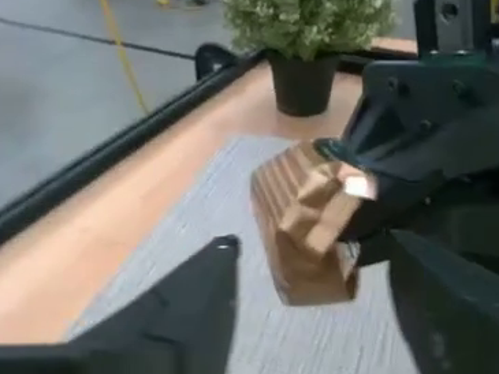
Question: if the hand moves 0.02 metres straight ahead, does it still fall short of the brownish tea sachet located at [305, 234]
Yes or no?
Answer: No

